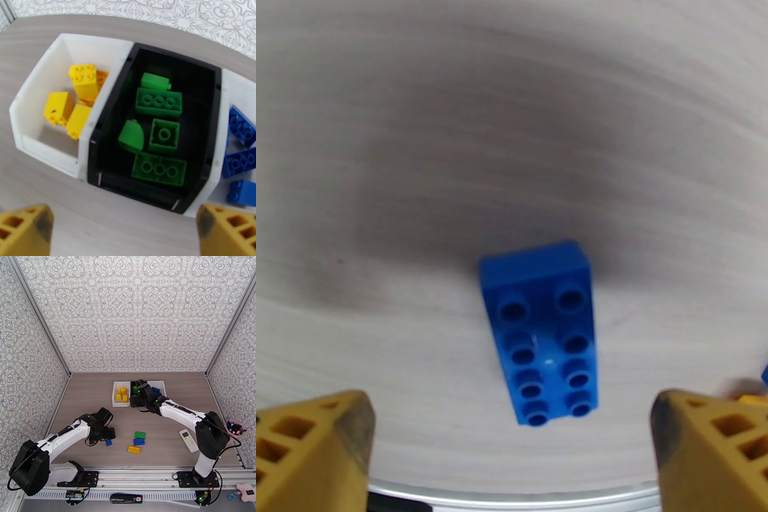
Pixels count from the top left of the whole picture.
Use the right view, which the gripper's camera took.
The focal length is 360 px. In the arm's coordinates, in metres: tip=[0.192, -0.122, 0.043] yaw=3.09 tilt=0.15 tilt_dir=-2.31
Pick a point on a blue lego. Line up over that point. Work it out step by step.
Blue lego: pixel (539, 332)
Spot straight below the gripper: (505, 374)
Error right in the image: about 0.010 m
Error up in the image: about 0.017 m
Image right, in the arm's axes = (cos(yaw), sin(yaw)) = (cos(3.09), sin(3.09)) = (-0.999, 0.052)
Image up, in the arm's axes = (-sin(yaw), cos(yaw)) = (-0.052, -0.999)
Move = error right * image right + error up * image up = 0.010 * (-0.999, 0.052) + 0.017 * (-0.052, -0.999) = (-0.011, -0.016) m
New position = tip + move = (0.192, -0.122) + (-0.011, -0.016) = (0.181, -0.138) m
Distance to move = sqrt((-0.011)^2 + (-0.016)^2) = 0.019 m
Lined up to begin with (within 0.02 m)? 0.019 < 0.02, so yes
